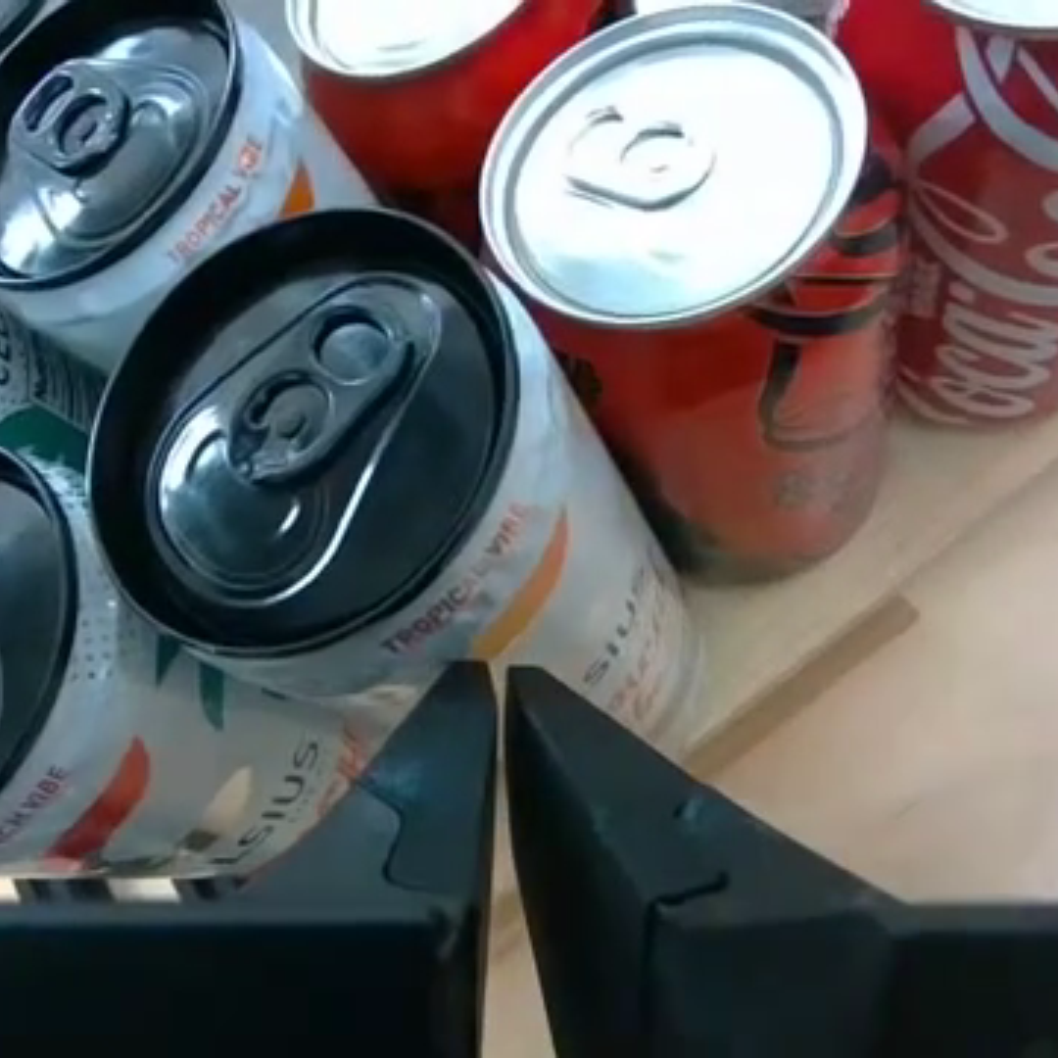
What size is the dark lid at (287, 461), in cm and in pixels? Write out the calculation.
Physical span ≈ 5.3 cm
Edges: (181, 634), (431, 228)
Span in pixels = sqrt((431 - 181)^2 + (634 - 228)^2) = 477 px
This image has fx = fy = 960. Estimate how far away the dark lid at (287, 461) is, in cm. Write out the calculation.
Depth = focal length * physical span / span in pixels = 960 * 5.3 / 477 = 10.7 cm
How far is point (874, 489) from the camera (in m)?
0.21
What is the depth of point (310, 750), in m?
0.15
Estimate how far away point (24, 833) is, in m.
0.11
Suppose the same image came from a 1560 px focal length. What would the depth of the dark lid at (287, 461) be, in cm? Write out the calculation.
Depth = focal length * physical span / span in pixels = 1560 * 5.3 / 477 = 17.3 cm
